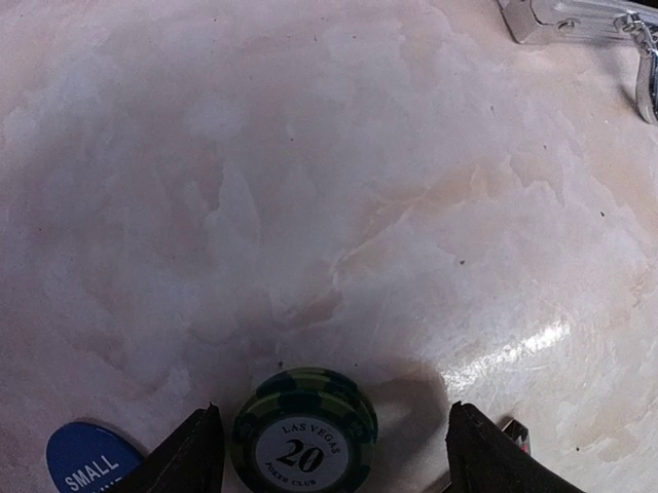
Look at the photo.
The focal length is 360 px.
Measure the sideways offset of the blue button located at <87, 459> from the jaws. Left 84 millimetres.
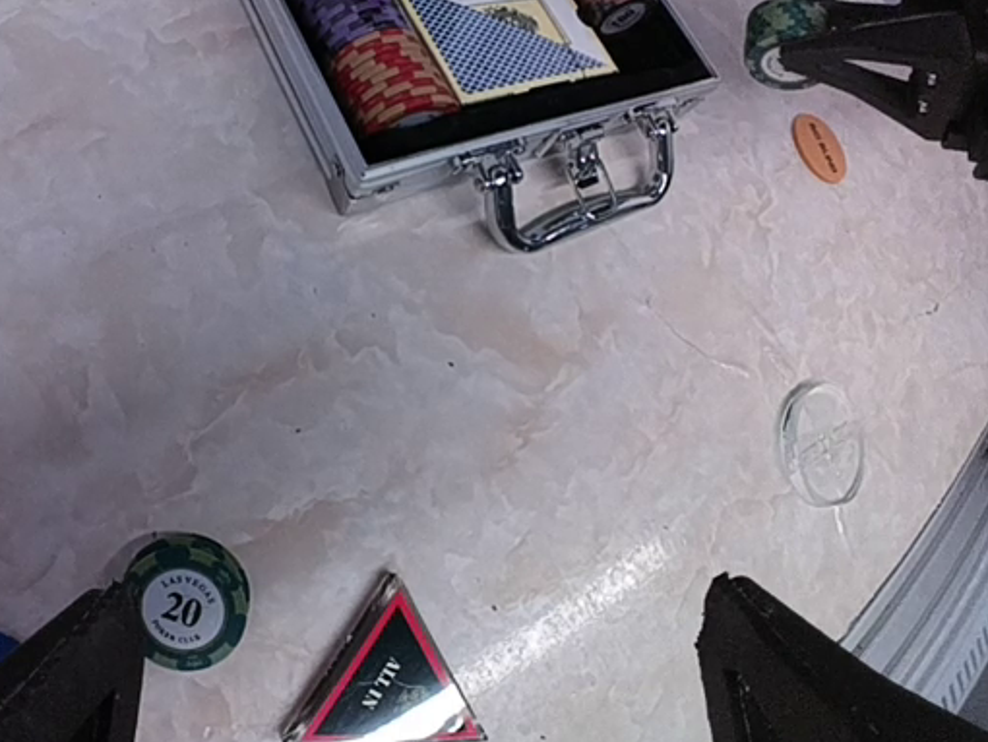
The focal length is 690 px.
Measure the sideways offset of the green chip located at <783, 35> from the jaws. Right 150 millimetres.
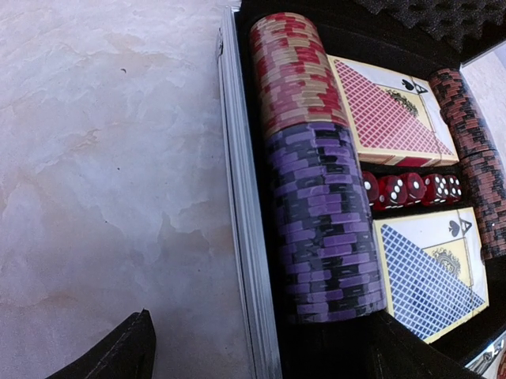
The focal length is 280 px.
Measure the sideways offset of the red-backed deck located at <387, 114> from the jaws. Right 73 millimetres.
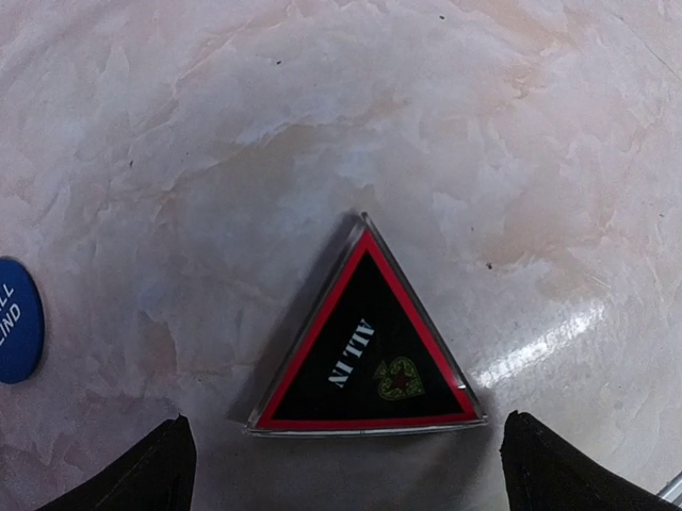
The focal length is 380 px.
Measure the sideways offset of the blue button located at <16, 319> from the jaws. Left 122 millimetres.
